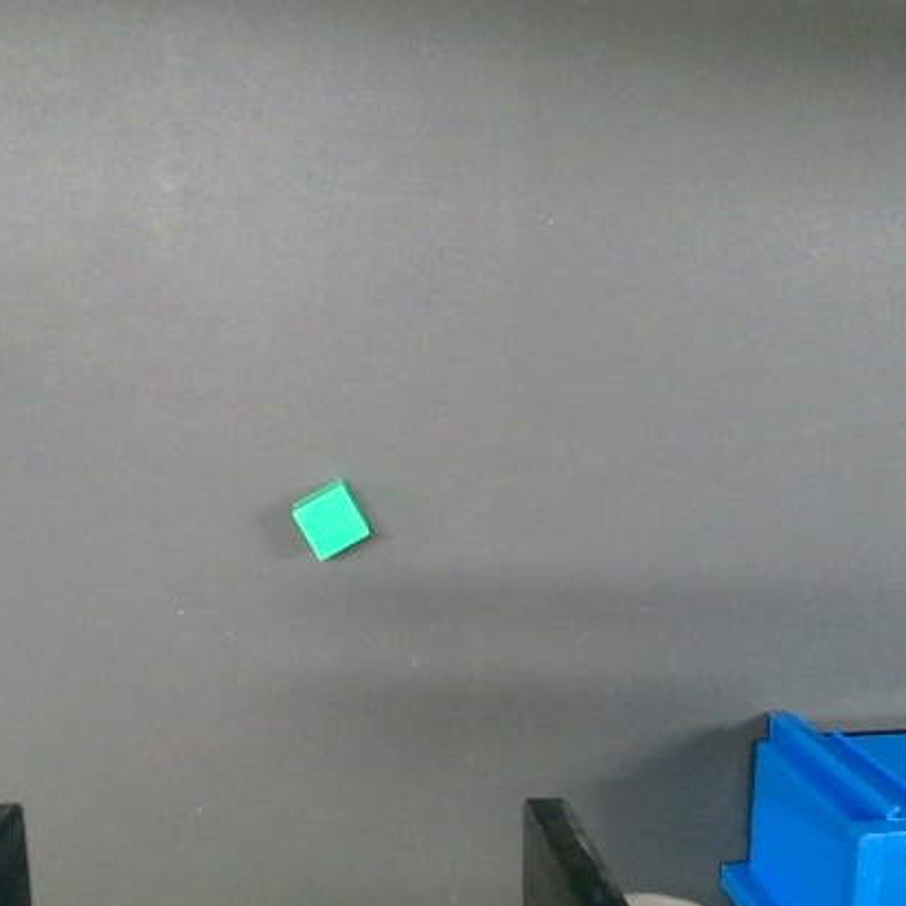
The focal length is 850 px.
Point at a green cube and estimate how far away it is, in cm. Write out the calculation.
Pixel: (332, 521)
Opposite edges: (314, 491), (345, 547)
Span in pixels = sqrt((345 - 314)^2 + (547 - 491)^2) = 64 px
Real span ≈ 3.9 cm
Depth = focal length * real span / span in pixels = 850 * 3.9 / 64 = 51.8 cm
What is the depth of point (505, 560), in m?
0.56
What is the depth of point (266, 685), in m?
0.57
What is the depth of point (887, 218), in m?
0.52
